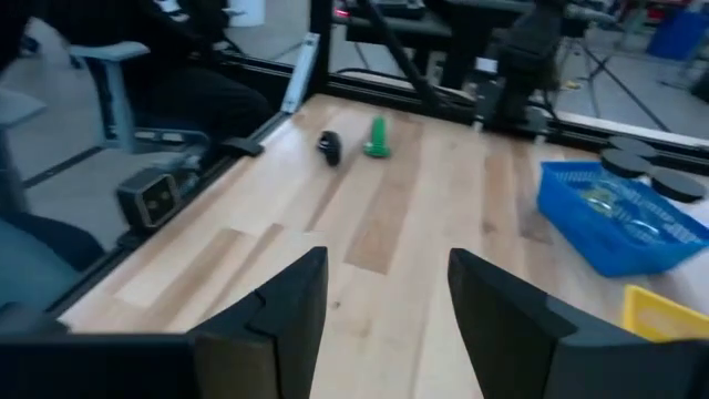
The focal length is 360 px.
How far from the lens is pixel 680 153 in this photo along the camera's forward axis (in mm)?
621

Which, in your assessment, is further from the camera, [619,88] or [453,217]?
[619,88]

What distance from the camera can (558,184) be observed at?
0.419 meters

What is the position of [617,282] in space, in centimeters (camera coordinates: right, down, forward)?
(27.3, 8.2, 37.0)

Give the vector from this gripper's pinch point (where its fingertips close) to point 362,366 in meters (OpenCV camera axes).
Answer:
(-0.004, 0.105, 0.163)

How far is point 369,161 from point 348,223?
14.3 centimetres

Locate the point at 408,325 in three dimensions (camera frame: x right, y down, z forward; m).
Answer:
(0.045, 0.104, 0.305)

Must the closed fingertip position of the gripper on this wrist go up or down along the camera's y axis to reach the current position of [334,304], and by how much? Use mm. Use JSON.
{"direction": "down", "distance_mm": 70}

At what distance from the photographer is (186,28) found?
691mm

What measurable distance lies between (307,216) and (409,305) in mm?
152

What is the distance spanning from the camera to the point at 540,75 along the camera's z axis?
57.4 centimetres

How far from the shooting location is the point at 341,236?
38.4 cm

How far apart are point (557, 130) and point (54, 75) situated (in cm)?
298.7

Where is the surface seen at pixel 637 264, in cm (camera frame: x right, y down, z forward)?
(28.3, 6.2, 35.7)

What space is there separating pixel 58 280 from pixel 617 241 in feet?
2.525

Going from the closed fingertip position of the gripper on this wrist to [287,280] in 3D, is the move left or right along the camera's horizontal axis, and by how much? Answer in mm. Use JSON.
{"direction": "left", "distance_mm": 26}

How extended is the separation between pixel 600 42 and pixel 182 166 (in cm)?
612.3

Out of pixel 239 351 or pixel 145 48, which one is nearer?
pixel 239 351

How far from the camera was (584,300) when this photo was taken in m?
0.345

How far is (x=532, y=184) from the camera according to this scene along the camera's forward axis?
1.677 ft

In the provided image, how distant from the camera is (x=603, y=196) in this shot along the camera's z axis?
1.338 ft

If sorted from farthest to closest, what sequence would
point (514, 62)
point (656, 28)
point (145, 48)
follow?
1. point (656, 28)
2. point (145, 48)
3. point (514, 62)

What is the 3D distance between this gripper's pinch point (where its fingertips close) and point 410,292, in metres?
0.237

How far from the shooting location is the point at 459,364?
281 millimetres

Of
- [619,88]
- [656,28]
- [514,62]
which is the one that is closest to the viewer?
[514,62]

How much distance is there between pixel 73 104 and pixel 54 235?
6.000 ft

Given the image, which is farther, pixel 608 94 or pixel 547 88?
pixel 608 94
